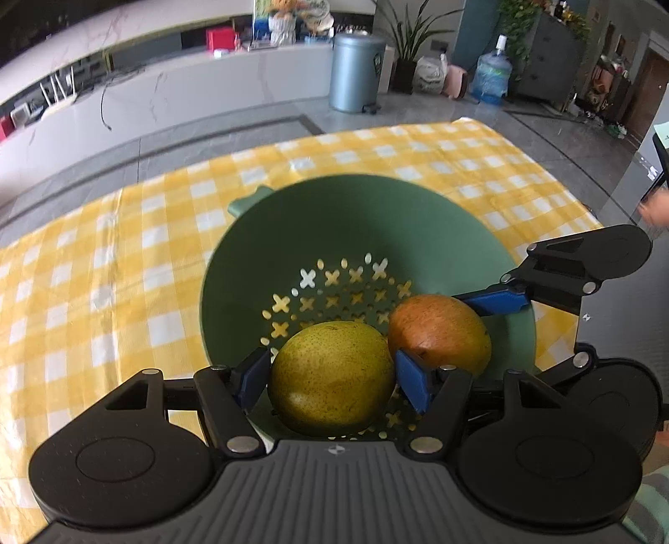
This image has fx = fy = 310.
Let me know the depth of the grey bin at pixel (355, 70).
123.0 cm

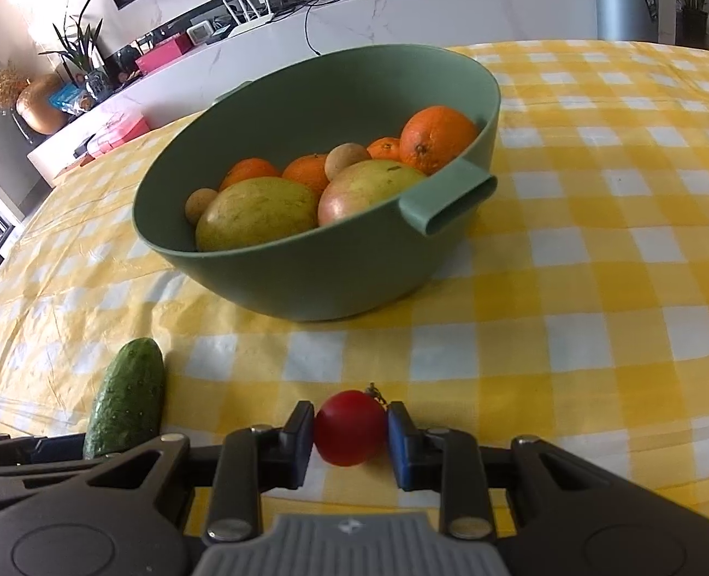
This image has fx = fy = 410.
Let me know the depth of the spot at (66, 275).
34.3 cm

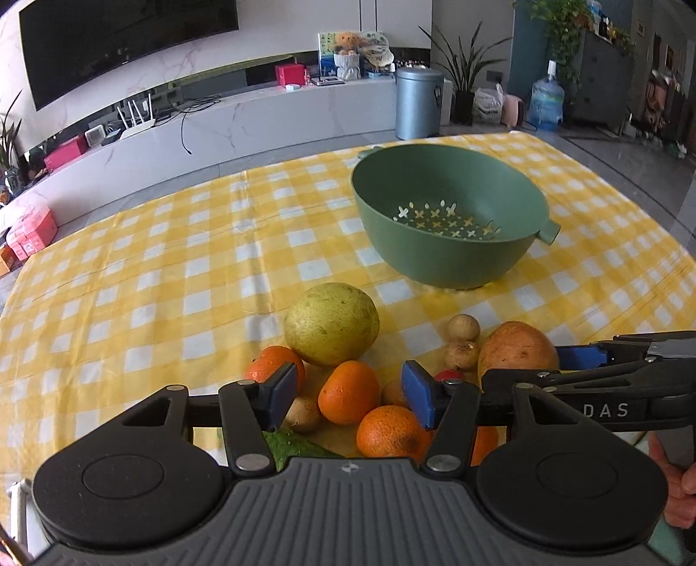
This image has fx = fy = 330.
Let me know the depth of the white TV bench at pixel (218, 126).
137.4 cm

